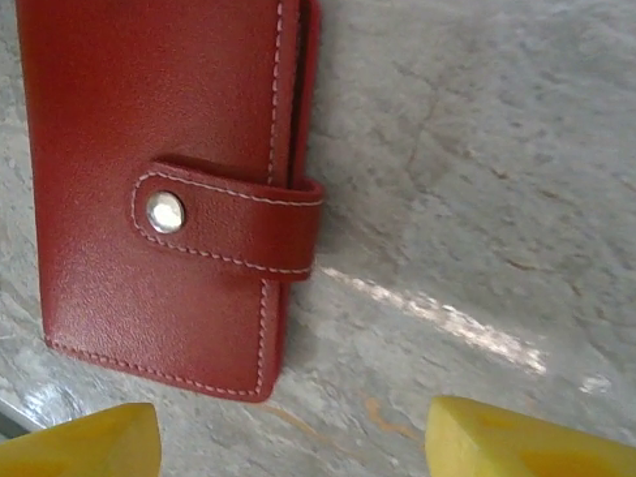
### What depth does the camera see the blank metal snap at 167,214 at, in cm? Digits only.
11.3

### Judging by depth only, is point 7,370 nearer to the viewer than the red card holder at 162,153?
No

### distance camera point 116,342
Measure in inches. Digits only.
5.4

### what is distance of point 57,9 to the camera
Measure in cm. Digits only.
11.0

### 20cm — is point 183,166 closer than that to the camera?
Yes

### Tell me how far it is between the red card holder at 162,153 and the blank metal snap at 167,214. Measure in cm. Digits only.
1.4

